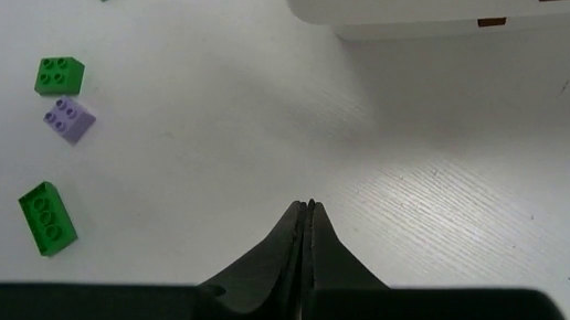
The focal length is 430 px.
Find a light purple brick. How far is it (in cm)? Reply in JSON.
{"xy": [69, 118], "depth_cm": 41.1}
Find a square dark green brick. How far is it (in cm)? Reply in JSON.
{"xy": [59, 77], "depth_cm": 42.6}
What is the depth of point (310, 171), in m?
0.38
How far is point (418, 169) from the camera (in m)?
0.36
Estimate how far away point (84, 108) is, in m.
0.43
